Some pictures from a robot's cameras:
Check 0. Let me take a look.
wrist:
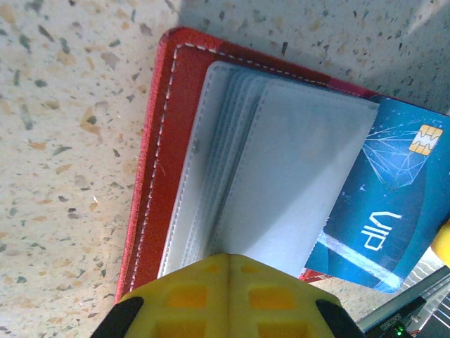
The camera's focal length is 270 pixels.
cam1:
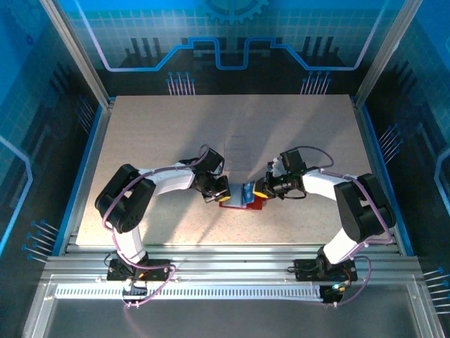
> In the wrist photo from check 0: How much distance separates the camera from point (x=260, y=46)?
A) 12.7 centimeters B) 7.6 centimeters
B)
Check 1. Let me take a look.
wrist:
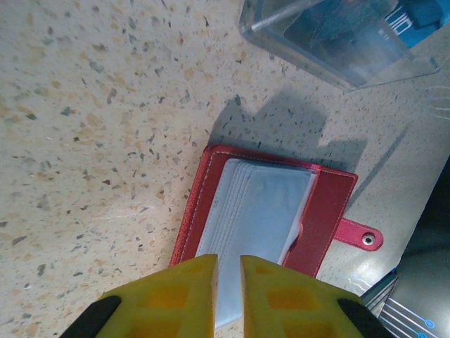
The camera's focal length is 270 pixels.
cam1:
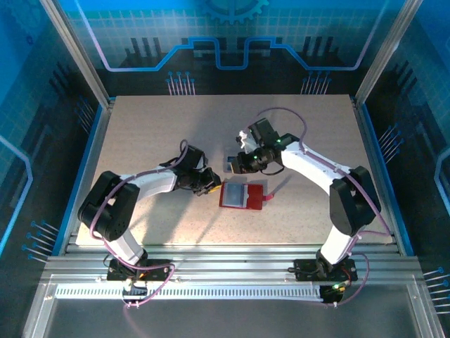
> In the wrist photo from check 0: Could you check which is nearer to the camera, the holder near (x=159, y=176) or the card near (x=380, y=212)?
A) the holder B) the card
A)
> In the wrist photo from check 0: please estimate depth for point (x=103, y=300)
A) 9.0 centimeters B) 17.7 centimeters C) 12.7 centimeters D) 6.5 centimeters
A)
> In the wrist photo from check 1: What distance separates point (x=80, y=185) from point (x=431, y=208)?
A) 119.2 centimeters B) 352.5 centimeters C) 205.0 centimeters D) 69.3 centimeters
D)
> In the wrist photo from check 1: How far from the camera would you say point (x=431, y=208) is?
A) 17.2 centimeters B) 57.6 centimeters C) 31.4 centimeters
B)
